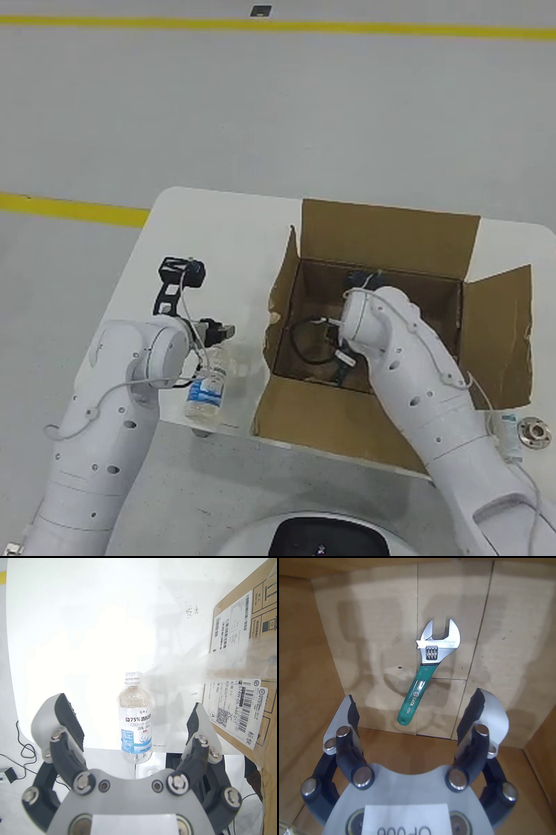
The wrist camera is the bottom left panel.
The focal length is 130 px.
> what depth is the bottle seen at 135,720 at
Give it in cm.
approximately 21.4 centimetres
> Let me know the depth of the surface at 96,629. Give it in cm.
approximately 25.4 centimetres
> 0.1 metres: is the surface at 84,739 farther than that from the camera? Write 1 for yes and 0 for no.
1
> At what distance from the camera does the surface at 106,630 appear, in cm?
approximately 25.5 centimetres
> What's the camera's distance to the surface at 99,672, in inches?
approximately 10.7 inches
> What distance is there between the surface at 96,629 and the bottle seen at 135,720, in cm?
approximately 20.4 centimetres
